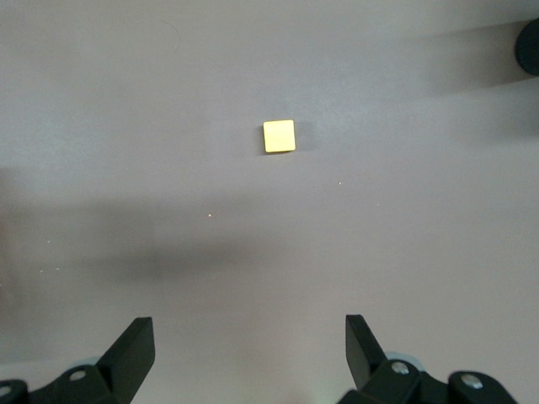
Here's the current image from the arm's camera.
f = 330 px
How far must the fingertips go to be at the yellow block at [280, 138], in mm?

415

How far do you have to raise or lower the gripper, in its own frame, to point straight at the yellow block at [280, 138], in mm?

up: 123

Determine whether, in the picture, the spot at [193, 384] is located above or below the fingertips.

below

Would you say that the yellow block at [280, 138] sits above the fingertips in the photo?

yes

